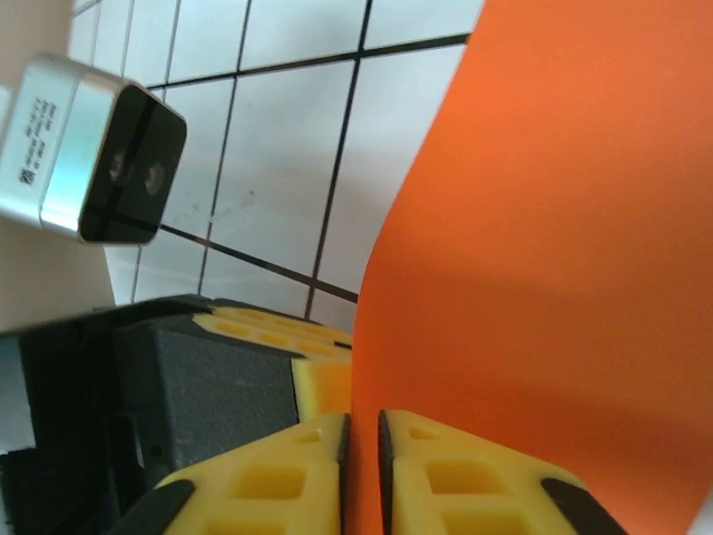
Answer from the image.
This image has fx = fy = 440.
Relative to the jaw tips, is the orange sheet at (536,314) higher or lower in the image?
In the image, the orange sheet at (536,314) appears higher than the jaw tips.
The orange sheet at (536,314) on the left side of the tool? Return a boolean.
false
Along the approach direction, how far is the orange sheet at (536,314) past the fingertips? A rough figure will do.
Moving straight along its axis, the tool tip reaches the level of the orange sheet at (536,314) after 4 cm.
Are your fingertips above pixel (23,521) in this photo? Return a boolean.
True.
